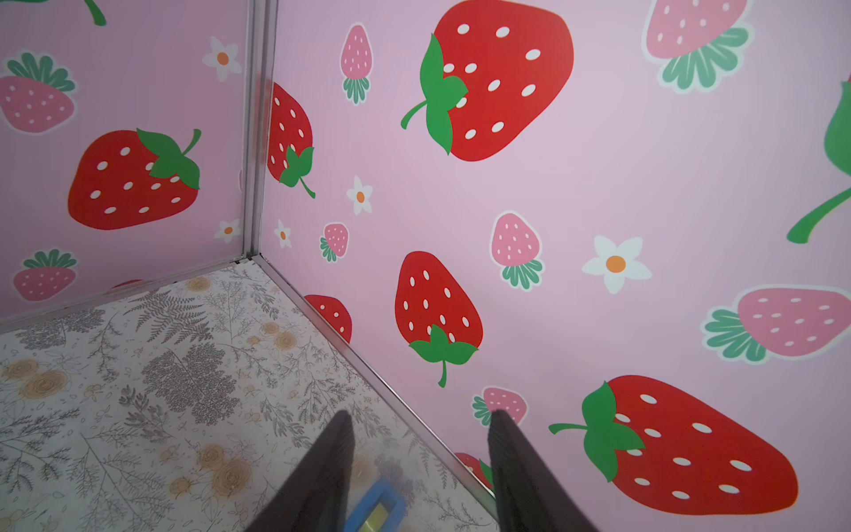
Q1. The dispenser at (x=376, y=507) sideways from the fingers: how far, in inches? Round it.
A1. 2 in left

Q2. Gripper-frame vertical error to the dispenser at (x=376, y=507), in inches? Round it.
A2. 14 in down

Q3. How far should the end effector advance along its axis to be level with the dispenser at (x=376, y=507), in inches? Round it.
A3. around 6 in

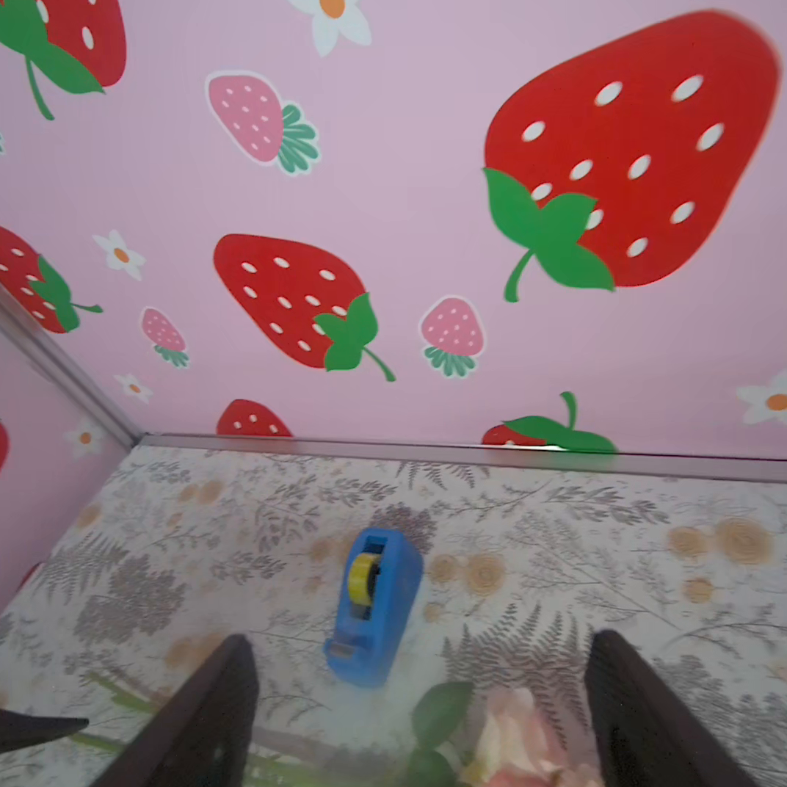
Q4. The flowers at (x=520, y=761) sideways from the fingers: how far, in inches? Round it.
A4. 2 in right

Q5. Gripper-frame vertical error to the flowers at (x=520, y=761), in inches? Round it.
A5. 9 in down

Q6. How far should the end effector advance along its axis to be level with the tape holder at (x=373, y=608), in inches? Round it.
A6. around 10 in

